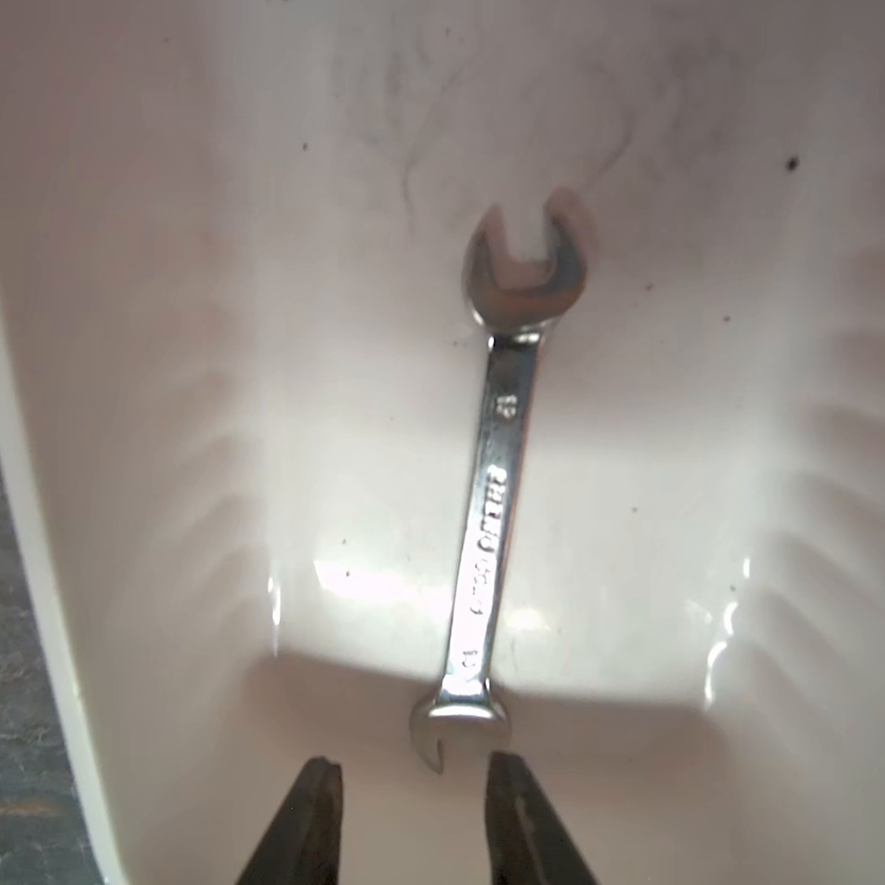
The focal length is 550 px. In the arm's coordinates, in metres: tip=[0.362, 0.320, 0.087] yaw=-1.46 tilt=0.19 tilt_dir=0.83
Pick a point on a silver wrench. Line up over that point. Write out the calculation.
Silver wrench: at (493, 506)
Going straight down, the gripper lands at: (439, 592)
Gap right in the picture ≈ 0.014 m
Gap up in the picture ≈ 0.025 m
Picture right, in the arm's axes = (cos(yaw), sin(yaw)) = (cos(-1.46), sin(-1.46)) = (0.111, -0.994)
Picture up, in the arm's axes = (-sin(yaw), cos(yaw)) = (0.994, 0.111)
Move = gap right · picture right + gap up · picture up = 0.014 · (0.111, -0.994) + 0.025 · (0.994, 0.111) = (0.026, -0.011) m
Goal = tip + move = (0.362, 0.320) + (0.026, -0.011) = (0.388, 0.309) m
Distance to move = √(0.026² + (-0.011)²) = 0.028 m
Already lined up (within 0.02 m)? 0.028 ≥ 0.02, so no
